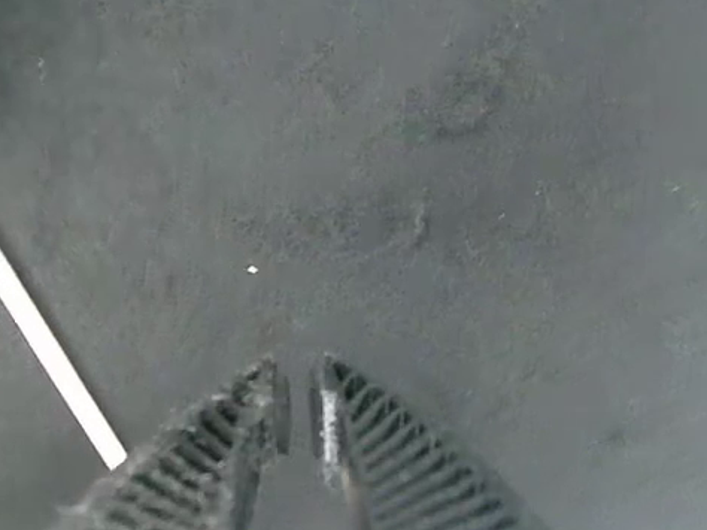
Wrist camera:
[request] From the camera, how far is the spot at x=111, y=102?
[reply] Estimated at 19.3 centimeters.
[request] From the camera, how far is the spot at x=619, y=251?
[reply] Estimated at 24.7 centimeters.
[request] From the camera, how far is the spot at x=139, y=296?
[reply] Estimated at 20.4 centimeters.
[request] From the camera, how far is the spot at x=294, y=503?
[reply] Estimated at 23.1 centimeters.
[request] From the camera, how far is the spot at x=97, y=348?
[reply] Estimated at 20.3 centimeters.
